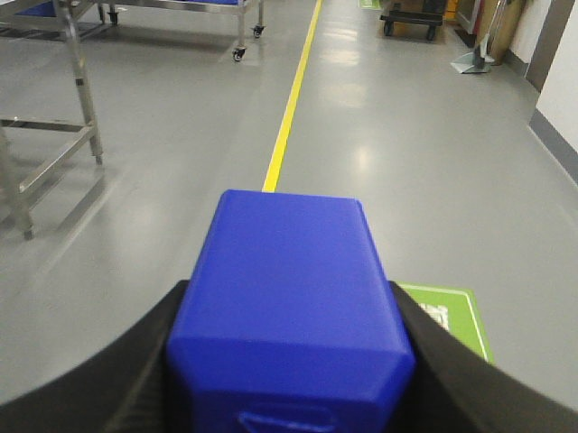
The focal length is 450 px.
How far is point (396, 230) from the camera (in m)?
1.792
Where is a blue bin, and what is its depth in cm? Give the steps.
Pixel: (287, 340)
Edges: (179, 311), (397, 311)
Size in the image = 397 - 179 = 218 px
Actual size ≈ 4.7 cm
Distance = focal length · actual size / size in the image = 450 · 4.7 / 218 = 9.7 cm
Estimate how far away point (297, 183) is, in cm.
204.6
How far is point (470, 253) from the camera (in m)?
1.699
